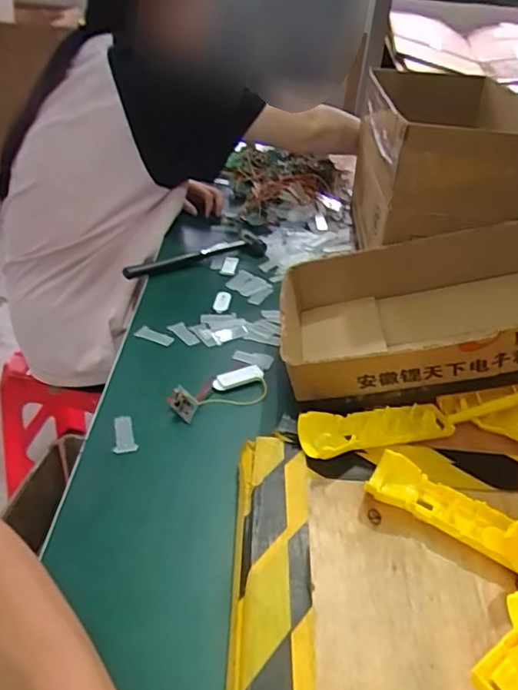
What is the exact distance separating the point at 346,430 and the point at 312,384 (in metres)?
0.057

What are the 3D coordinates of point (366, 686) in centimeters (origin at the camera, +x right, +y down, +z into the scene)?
(7.1, 22.5, 36.1)

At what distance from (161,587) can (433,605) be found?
20.9cm

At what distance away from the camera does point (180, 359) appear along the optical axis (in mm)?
671

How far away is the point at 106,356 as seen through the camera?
3.111 feet

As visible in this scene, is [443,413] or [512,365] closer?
[512,365]

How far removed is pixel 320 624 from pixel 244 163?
101.6 cm

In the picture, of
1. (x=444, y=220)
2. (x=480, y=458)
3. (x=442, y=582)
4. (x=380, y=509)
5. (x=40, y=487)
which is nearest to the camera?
(x=442, y=582)

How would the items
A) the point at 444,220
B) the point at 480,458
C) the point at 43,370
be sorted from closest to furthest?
the point at 480,458 < the point at 444,220 < the point at 43,370

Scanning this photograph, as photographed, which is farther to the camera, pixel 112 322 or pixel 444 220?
pixel 112 322

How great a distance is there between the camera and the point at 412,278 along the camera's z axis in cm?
71.1

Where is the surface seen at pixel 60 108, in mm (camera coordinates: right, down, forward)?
(-317, -377, 872)

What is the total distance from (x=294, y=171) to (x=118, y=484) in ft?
2.593

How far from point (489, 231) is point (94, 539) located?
0.562 metres

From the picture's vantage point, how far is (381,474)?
500 millimetres

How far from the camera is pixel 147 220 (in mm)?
926

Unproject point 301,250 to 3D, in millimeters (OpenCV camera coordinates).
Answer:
(70, -154, 897)

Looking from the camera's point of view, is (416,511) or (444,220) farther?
(444,220)

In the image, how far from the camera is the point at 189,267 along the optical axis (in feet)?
2.803

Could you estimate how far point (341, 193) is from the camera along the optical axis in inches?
45.04

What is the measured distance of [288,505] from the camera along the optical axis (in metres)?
0.477

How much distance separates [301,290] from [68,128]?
478 millimetres

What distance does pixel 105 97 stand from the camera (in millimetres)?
863
